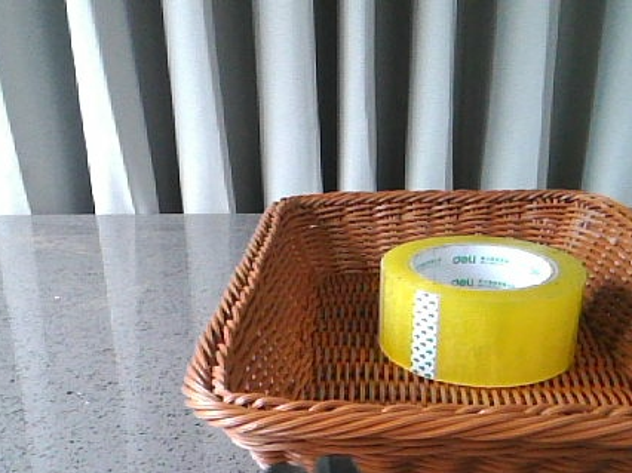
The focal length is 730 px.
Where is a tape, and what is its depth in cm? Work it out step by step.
Location: (478, 310)
Edge pixels: (380, 305), (579, 317)
Size in the image = √((579 - 380)² + (317 - 305)²) = 199 px
True size ≈ 10.6 cm
Distance = focal length · true size / size in the image = 730 · 10.6 / 199 = 38.9 cm
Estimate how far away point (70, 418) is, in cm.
38.4
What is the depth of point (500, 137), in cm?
73.7
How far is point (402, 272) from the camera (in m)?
0.402
